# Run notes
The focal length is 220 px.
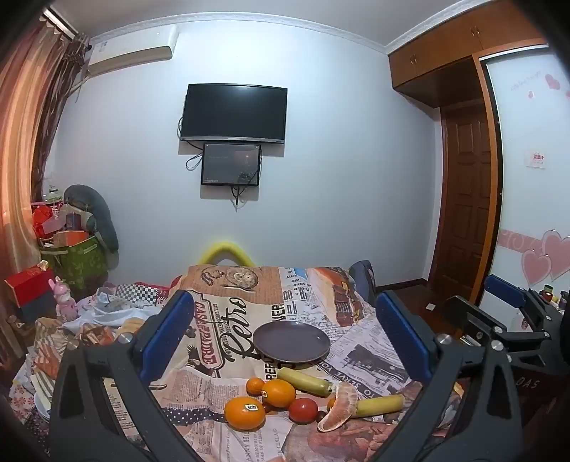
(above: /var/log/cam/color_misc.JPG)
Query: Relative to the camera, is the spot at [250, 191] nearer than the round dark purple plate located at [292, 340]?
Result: no
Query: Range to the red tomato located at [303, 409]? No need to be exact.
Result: The camera sees the red tomato located at [303, 409] at a depth of 1 ft.
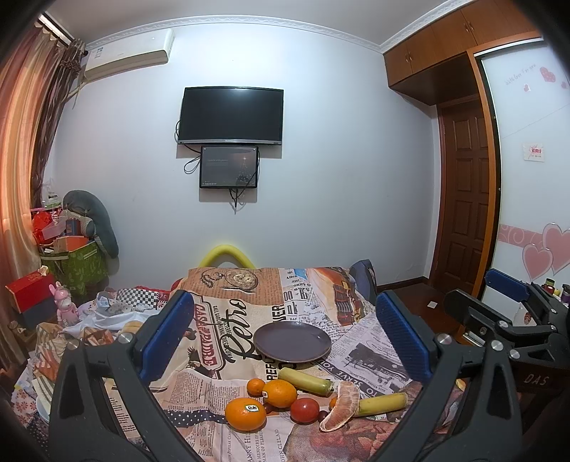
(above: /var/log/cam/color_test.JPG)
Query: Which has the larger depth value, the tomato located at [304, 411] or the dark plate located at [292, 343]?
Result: Looking at the tomato located at [304, 411] and the dark plate located at [292, 343], the one further back is the dark plate.
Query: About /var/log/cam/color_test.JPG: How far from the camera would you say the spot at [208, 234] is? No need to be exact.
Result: The camera is separated from the spot at [208, 234] by 5 ft.
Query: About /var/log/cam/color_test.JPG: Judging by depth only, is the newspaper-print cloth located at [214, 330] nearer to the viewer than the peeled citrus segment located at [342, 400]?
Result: no
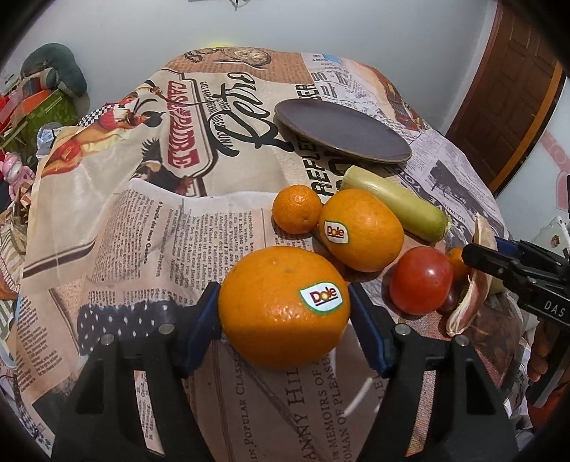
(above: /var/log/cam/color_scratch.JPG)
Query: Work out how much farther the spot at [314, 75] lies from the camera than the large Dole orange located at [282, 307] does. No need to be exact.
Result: The depth of the spot at [314, 75] exceeds that of the large Dole orange located at [282, 307] by 1 ft.
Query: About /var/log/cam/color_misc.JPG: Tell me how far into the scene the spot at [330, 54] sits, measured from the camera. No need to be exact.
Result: Measured from the camera, the spot at [330, 54] is 5 ft away.
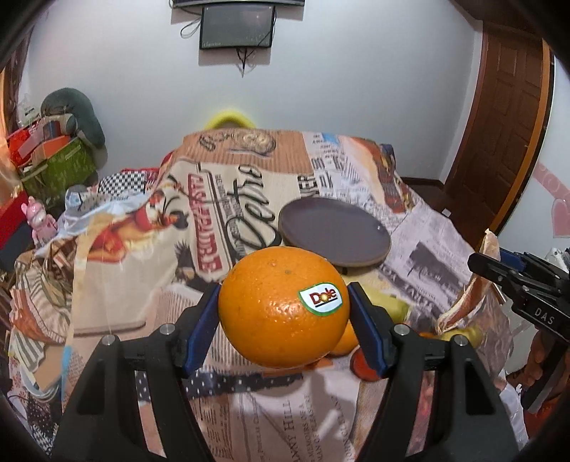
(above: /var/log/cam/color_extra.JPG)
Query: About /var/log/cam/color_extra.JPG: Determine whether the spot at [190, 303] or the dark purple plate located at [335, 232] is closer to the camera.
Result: The spot at [190, 303] and the dark purple plate located at [335, 232] differ in depth, and the closer of them is the spot at [190, 303].
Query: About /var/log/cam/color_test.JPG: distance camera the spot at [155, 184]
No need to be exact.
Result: The camera is separated from the spot at [155, 184] by 4 ft.
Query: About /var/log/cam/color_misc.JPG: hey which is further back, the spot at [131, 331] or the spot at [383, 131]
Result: Of the spot at [131, 331] and the spot at [383, 131], the more remote from the camera is the spot at [383, 131].
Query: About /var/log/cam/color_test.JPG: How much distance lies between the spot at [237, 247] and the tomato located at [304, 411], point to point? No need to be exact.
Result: distance from the spot at [237, 247] to the tomato located at [304, 411] is roughly 4 ft
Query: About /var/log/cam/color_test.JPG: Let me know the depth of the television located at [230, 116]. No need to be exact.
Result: The range from the camera to the television located at [230, 116] is 4 ft.
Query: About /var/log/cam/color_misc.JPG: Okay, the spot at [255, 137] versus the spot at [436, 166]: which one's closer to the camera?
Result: Depth-wise, of the spot at [255, 137] and the spot at [436, 166], the nearer is the spot at [255, 137].
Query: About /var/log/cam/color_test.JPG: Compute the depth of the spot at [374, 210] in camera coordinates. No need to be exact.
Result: The estimated depth of the spot at [374, 210] from the camera is 6 ft.
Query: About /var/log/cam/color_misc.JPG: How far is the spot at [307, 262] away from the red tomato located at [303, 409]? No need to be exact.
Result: The Euclidean distance from the spot at [307, 262] to the red tomato located at [303, 409] measures 5 ft.
